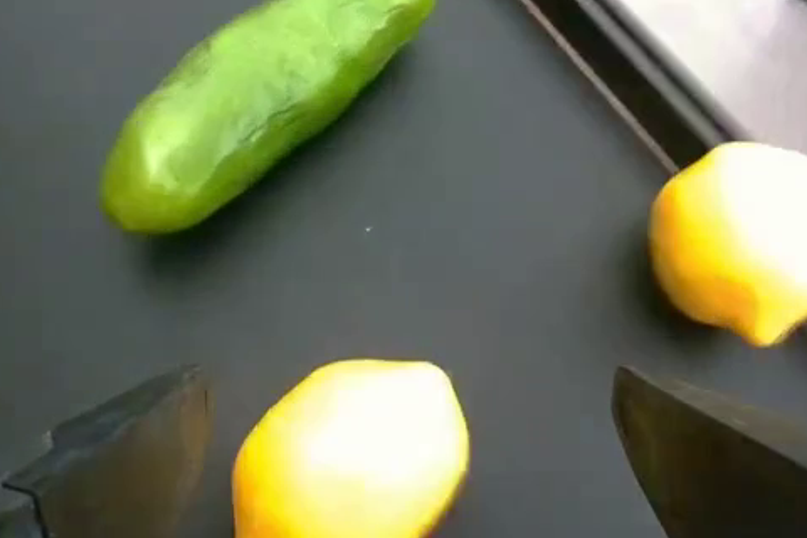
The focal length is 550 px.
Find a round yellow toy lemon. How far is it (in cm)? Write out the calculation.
Position in the image: (352, 464)
Endpoints: (234, 474), (463, 474)
Size in pixels = 463 - 234 = 229 px
Actual size ≈ 5.7 cm
Depth = focal length · actual size / size in pixels = 550 · 5.7 / 229 = 13.7 cm
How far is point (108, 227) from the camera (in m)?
0.20
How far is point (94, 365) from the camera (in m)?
0.17
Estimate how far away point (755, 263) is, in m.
0.17
